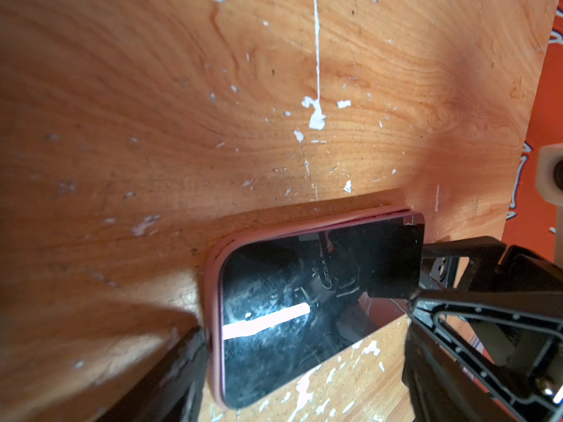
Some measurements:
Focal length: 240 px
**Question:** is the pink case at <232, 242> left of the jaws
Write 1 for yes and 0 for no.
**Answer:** 1

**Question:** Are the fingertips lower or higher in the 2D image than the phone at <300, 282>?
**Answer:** lower

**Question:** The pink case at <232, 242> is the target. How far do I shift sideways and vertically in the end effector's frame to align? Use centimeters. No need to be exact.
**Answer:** left by 3 centimeters, then up by 3 centimeters

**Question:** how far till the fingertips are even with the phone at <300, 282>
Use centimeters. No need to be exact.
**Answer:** 3 centimeters

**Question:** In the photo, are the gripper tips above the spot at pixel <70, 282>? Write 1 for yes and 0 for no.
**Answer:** 0

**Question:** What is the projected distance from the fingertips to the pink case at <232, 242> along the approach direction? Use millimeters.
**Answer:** 18 millimeters

